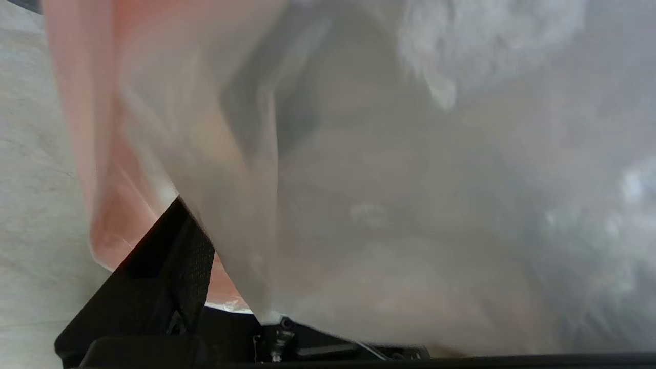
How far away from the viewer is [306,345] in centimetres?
35.6

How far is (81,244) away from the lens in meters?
0.42

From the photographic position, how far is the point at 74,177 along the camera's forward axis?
1.223 ft
